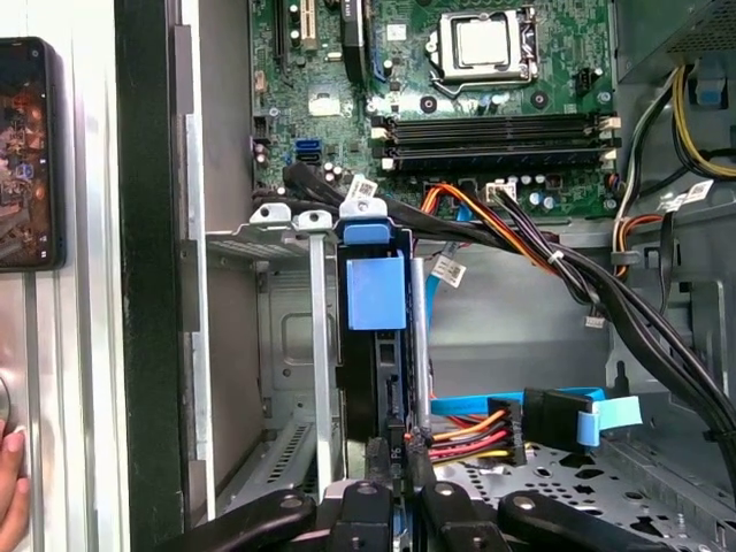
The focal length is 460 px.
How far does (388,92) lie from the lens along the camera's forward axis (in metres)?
0.31

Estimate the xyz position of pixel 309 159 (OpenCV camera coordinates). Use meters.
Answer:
(-0.039, -0.081, 0.303)

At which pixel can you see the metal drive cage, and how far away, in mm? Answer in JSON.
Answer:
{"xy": [293, 346], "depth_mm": 320}

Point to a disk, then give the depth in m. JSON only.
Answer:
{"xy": [376, 346], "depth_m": 0.170}

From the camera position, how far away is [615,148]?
10.96 inches

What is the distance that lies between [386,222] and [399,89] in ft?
0.58

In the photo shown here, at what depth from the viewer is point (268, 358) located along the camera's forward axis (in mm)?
319

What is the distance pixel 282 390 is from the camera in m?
0.32

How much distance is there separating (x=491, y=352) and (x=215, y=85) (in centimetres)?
24.1

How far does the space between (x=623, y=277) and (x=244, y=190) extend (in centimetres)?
24.1

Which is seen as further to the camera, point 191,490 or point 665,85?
point 665,85

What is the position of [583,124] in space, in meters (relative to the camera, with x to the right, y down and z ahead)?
(0.141, -0.102, 0.295)

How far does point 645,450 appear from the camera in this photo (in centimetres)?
27.8

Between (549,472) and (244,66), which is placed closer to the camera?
(549,472)

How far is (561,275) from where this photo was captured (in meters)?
0.24

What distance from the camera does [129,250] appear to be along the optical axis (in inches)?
5.92

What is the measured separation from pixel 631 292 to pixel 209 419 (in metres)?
0.21

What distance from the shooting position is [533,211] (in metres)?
0.30

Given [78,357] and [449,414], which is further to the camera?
[78,357]
